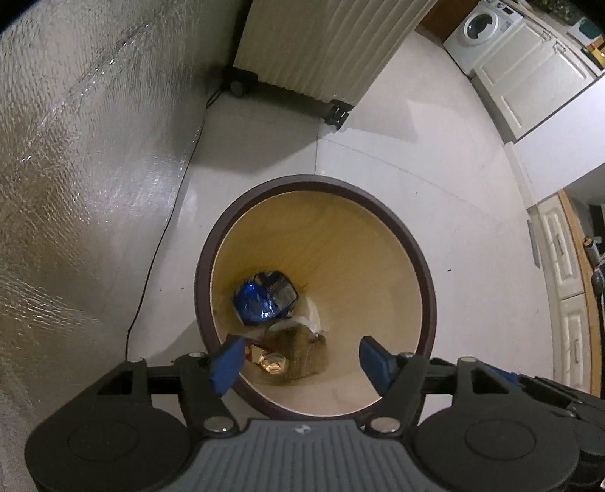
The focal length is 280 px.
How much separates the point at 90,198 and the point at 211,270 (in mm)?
118

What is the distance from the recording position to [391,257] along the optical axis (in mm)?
325

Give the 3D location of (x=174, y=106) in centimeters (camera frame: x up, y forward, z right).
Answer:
(22.5, 29.5, -16.8)

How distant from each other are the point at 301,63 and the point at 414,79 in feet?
2.982

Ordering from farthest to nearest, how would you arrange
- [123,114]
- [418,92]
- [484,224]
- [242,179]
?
1. [418,92]
2. [484,224]
3. [242,179]
4. [123,114]

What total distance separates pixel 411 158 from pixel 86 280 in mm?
881

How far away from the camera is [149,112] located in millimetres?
223

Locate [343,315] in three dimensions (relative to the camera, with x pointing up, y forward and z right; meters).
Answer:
(-0.059, 0.427, 0.064)

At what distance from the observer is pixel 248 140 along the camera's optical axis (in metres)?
0.586

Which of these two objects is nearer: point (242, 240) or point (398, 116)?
point (242, 240)

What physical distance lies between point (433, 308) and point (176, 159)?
0.427 metres

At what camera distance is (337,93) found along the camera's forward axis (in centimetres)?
60.5

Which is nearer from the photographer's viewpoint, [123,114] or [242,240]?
[123,114]

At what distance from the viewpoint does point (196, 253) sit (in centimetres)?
47.5

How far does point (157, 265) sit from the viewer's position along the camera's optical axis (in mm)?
443

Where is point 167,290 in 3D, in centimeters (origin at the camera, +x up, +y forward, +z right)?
(-2.2, 43.9, -22.6)

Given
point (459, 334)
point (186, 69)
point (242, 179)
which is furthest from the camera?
point (459, 334)

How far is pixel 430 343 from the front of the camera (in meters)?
0.273

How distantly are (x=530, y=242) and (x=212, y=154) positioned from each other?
1338mm

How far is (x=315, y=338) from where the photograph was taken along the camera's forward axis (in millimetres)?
466

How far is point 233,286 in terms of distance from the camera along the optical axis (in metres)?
0.435

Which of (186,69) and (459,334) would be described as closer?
(186,69)

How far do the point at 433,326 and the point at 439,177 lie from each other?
2.372 ft
